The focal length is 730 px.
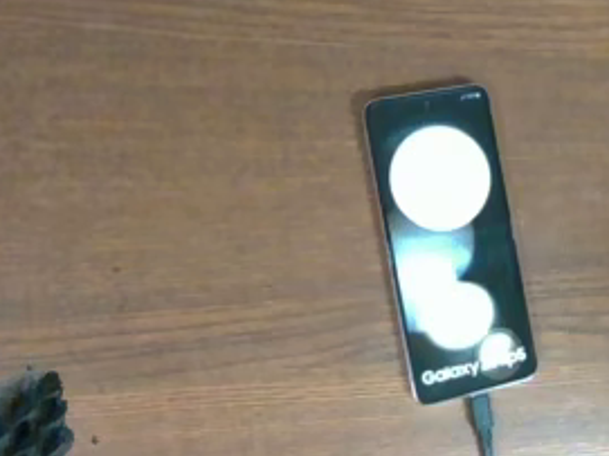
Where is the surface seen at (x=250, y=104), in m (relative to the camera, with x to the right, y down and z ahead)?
(-0.027, -0.065, 0.387)

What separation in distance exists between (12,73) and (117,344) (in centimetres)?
14.3

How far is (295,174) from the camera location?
0.390 m

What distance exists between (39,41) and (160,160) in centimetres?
8.3

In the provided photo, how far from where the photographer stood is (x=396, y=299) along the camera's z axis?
39.2 cm

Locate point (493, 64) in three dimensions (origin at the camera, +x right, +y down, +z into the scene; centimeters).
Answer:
(10.7, -9.3, 40.0)

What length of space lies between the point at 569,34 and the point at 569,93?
35mm

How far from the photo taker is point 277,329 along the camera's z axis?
0.390 meters

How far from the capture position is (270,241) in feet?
1.276

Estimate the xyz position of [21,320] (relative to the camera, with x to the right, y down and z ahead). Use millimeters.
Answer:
(-133, 43, 379)

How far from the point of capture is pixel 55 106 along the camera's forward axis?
0.379 m

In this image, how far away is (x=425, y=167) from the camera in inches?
15.32

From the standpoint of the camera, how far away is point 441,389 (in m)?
0.391

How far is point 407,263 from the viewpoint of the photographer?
39.0 centimetres

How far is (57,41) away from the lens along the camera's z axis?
379 millimetres

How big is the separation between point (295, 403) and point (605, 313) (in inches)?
7.17

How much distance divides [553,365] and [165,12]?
285mm
